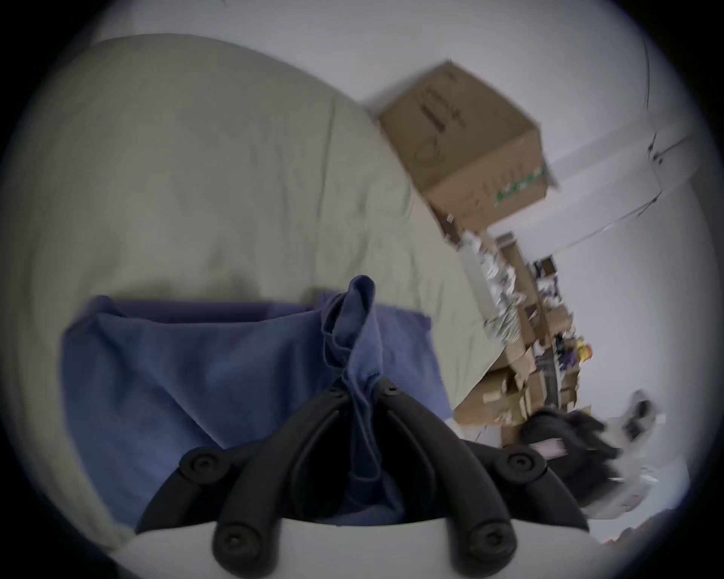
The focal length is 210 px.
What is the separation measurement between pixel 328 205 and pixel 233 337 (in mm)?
243

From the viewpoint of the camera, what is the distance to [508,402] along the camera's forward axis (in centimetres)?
103.2

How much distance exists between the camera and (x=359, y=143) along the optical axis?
50.6 cm

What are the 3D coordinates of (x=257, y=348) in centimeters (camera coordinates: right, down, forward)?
(-7.8, 4.3, 14.3)

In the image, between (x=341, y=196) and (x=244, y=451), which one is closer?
(x=244, y=451)

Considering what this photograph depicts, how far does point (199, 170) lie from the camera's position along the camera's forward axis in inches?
6.91

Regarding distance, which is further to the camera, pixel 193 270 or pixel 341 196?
pixel 341 196

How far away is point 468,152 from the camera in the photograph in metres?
0.542

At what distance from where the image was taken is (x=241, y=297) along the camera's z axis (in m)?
0.176

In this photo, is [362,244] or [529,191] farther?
[529,191]

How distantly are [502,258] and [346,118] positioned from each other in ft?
4.653

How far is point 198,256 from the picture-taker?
0.157 m

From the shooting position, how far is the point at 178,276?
0.139 metres

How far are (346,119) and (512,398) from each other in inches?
64.98

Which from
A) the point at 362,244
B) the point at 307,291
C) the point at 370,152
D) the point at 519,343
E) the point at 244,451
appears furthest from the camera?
the point at 519,343

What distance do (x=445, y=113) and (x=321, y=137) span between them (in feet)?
1.858

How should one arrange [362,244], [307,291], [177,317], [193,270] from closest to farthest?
[177,317], [193,270], [307,291], [362,244]

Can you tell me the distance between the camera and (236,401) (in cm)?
12.1

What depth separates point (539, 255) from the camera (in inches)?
81.51

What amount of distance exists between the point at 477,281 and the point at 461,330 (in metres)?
0.270

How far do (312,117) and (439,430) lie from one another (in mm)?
589

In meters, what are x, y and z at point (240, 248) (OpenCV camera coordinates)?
(-0.122, -0.042, 0.190)

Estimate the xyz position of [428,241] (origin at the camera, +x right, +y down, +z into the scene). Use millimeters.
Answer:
(176, -130, 547)
